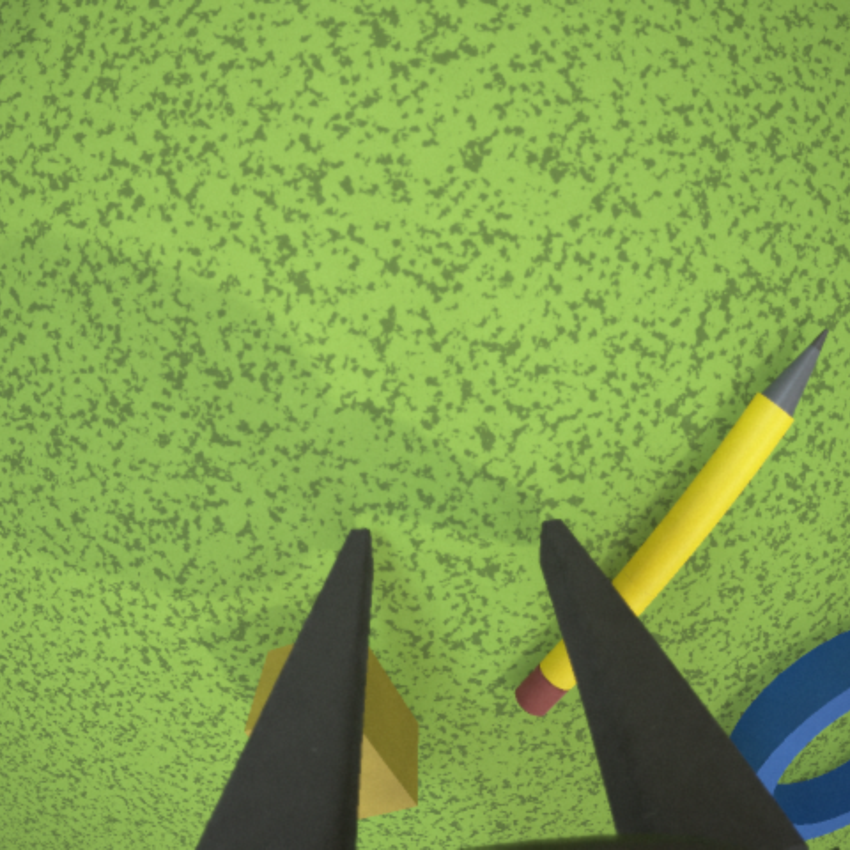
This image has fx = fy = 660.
(1) How much distance separates the camera from the roll of tape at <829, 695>?
Solution: 6.7 inches
(2) quick one: wrist camera frame, up or down for the fingers to point at the roll of tape
Solution: down
(3) lateral/vertical alignment correction for the marker
Solution: 2.4 inches to the right, then 0.4 inches up
(4) if the hand moves 1 inch straight ahead, does it still fall short of the surface at <710, 57>
(Y/N)
Solution: N
